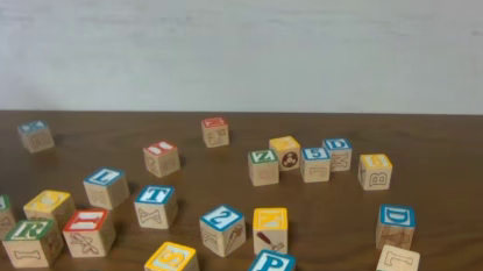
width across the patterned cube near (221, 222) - 4.3 cm
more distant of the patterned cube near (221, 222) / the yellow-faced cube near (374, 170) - the yellow-faced cube
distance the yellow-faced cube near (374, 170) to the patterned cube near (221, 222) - 18.5 cm
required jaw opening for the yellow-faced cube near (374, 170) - 3.7 cm
